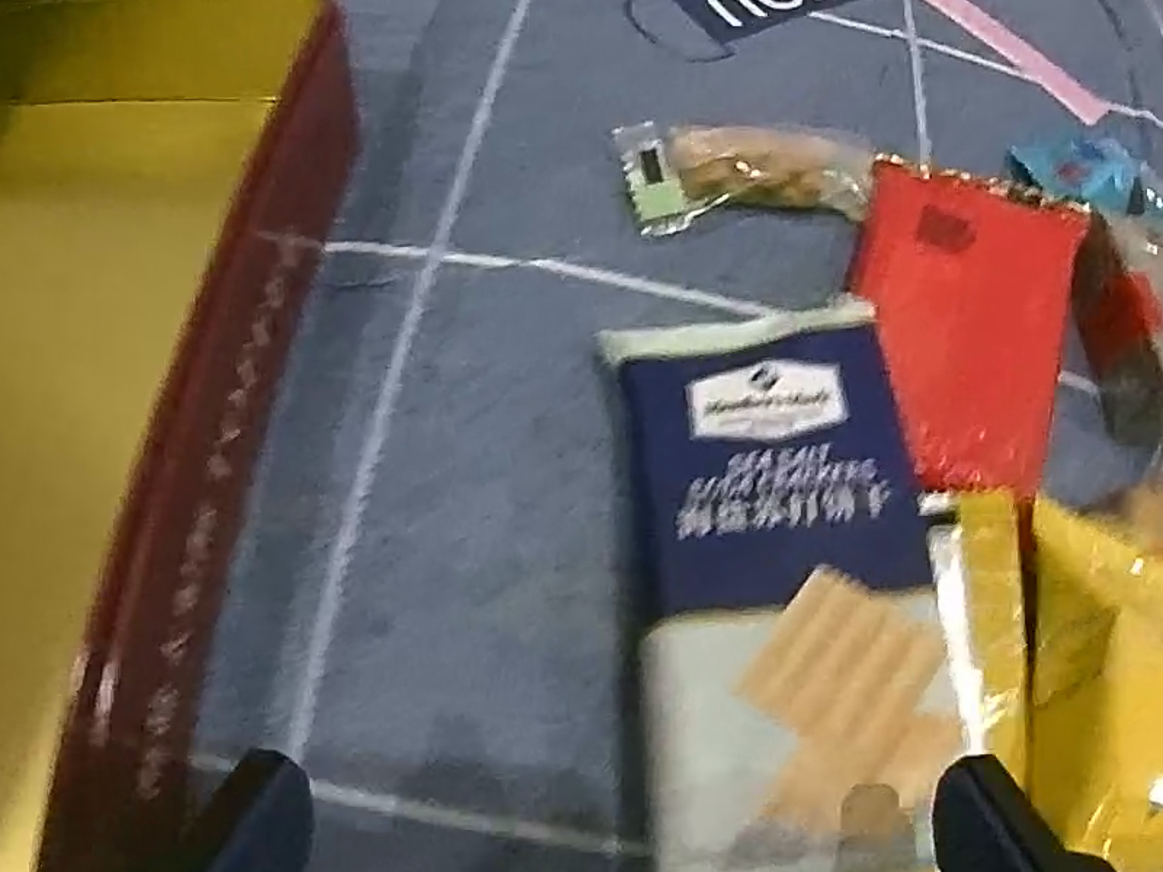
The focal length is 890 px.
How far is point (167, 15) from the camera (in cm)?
18.5
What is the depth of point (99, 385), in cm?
18.4
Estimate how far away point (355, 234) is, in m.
0.21
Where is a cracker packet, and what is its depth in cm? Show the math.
Location: (800, 708)
Opposite edges: (646, 622), (936, 601)
Size in the image = sqrt((936 - 646)**2 + (622 - 601)**2) = 291 px
True size ~ 5.1 cm
Distance = focal length * true size / size in the image = 890 * 5.1 / 291 = 15.6 cm
